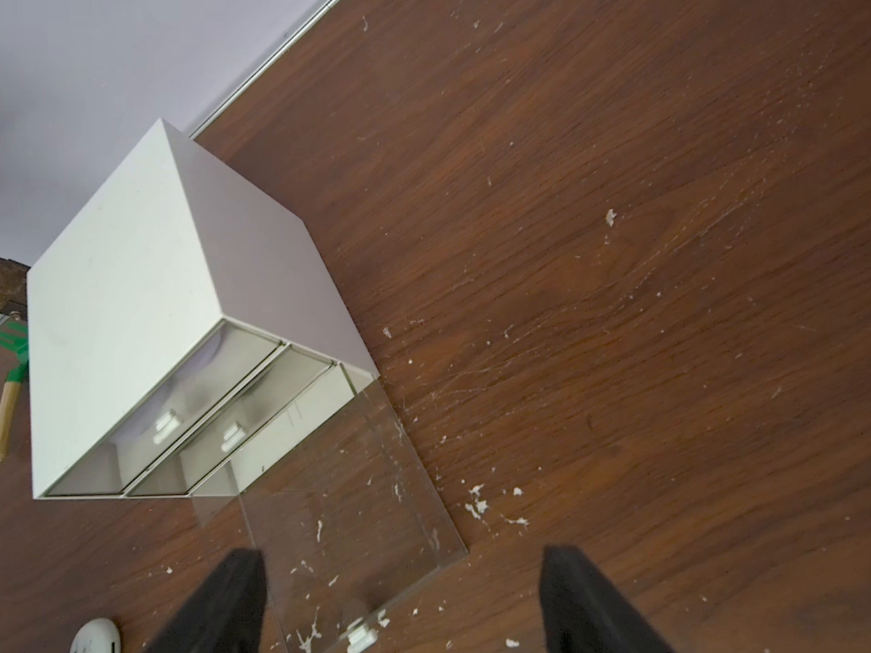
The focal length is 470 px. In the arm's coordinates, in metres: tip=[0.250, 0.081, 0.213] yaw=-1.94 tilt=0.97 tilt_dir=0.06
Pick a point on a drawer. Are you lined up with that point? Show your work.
Drawer: pixel (228, 430)
Spot straight below the gripper: (574, 539)
Gap right in the image: about -0.185 m
Gap up in the image: about 0.055 m
Image right, in the arm's axes = (cos(yaw), sin(yaw)) = (cos(-1.94), sin(-1.94)) = (-0.361, -0.933)
Image up, in the arm's axes = (-sin(yaw), cos(yaw)) = (0.933, -0.361)
Move = gap right * image right + gap up * image up = -0.185 * (-0.361, -0.933) + 0.055 * (0.933, -0.361) = (0.118, 0.153) m
New position = tip + move = (0.250, 0.081) + (0.118, 0.153) = (0.368, 0.234) m
Length of the move = sqrt(0.118^2 + 0.153^2) = 0.193 m
Lined up (within 0.02 m)? 0.193 >= 0.02, so no
